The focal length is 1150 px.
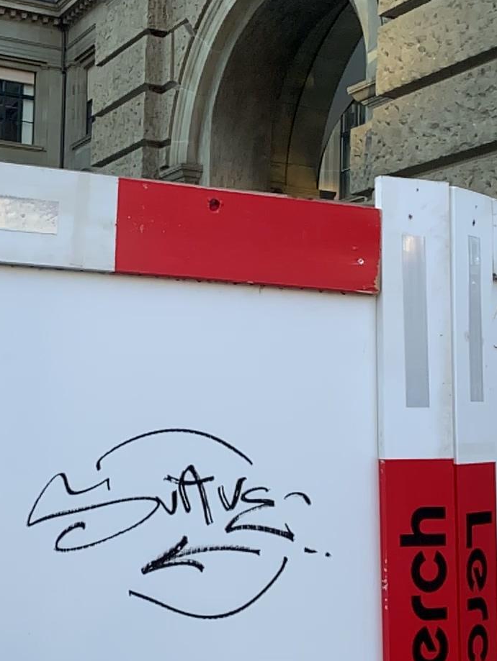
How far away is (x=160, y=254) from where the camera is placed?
5.84 ft

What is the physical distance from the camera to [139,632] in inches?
70.3

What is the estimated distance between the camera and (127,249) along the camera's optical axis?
175 centimetres

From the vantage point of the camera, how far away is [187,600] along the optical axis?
5.95 ft

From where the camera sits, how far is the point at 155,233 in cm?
178

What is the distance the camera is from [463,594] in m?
2.17

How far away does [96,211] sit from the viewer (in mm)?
1733

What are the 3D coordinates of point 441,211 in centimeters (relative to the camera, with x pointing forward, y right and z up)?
(217, 36, 22)

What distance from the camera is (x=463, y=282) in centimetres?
220

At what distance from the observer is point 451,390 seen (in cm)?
219
